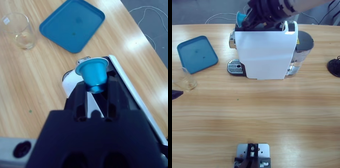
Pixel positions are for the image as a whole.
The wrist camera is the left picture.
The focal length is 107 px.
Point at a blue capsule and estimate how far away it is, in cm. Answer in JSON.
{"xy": [92, 74], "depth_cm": 11.3}
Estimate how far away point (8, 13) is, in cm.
37.2
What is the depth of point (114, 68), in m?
0.155
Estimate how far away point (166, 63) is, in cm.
144.9
